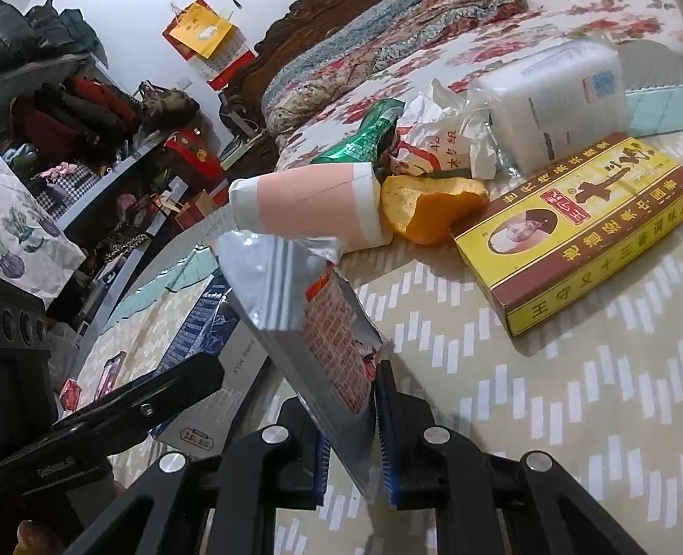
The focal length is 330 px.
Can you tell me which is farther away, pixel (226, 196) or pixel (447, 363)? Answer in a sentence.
That would be pixel (226, 196).

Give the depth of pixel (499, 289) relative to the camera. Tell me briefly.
Somewhere near 11.0cm.

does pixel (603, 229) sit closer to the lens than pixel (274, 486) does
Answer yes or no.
no

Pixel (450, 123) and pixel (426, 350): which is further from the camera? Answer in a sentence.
Pixel (450, 123) is the farther one.

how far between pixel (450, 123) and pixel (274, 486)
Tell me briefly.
Best guess: 20.1cm.

